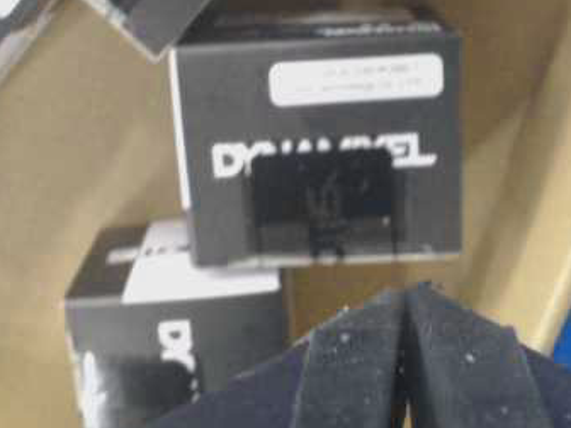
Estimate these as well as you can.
<question>How far from the camera would you say point (x=551, y=70) is? Roughly is fine.</question>
<answer>~276 millimetres</answer>
<question>How far is point (x=138, y=206) from me, looking through this camera? Roughly is fine.</question>
<answer>~290 millimetres</answer>
<question>How far away does point (x=276, y=43) sit from the point where this was shot? Roughly is fine.</question>
<answer>~225 millimetres</answer>
